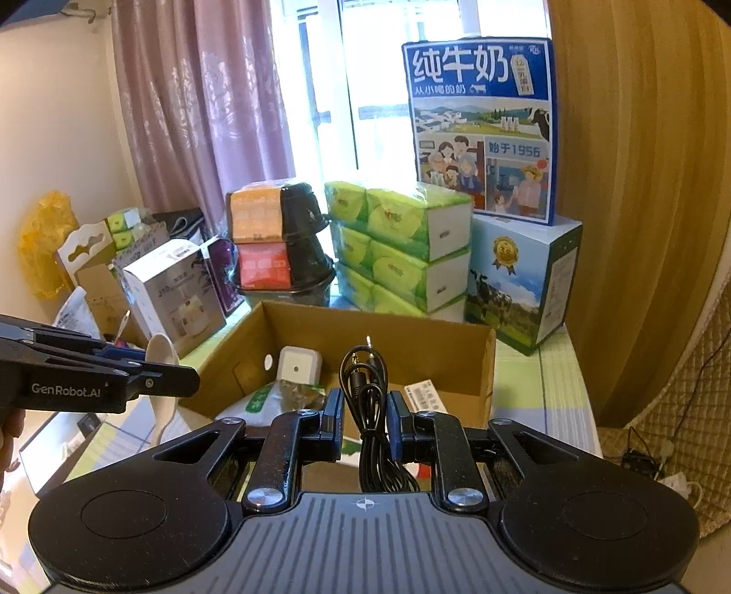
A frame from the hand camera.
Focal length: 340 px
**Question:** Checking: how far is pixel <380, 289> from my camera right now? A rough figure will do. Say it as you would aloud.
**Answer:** fifty-seven centimetres

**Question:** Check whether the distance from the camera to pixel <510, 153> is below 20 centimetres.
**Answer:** no

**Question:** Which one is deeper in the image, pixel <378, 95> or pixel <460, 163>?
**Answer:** pixel <378, 95>

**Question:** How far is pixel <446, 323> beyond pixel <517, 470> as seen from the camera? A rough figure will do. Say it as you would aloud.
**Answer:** thirty-five centimetres

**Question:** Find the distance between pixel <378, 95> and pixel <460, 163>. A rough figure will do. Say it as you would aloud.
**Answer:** one hundred eleven centimetres

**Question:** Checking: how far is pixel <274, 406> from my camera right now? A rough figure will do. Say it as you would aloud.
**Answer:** thirty-five centimetres

